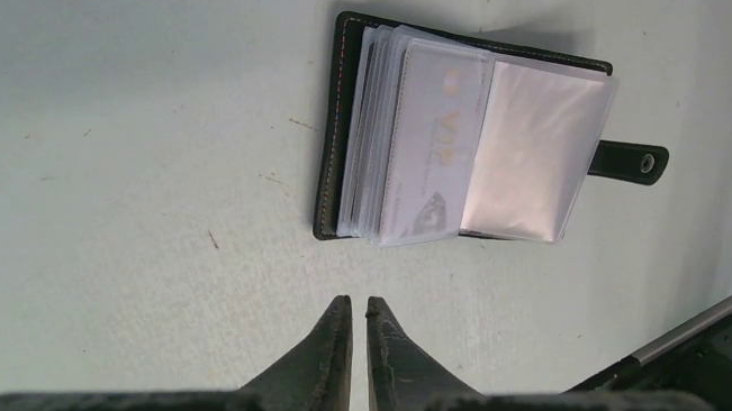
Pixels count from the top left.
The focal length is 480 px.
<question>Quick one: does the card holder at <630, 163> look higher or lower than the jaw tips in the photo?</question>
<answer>higher</answer>
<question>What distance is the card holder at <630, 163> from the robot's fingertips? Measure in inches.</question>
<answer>7.6 in</answer>
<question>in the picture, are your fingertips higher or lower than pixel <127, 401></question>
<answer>higher</answer>
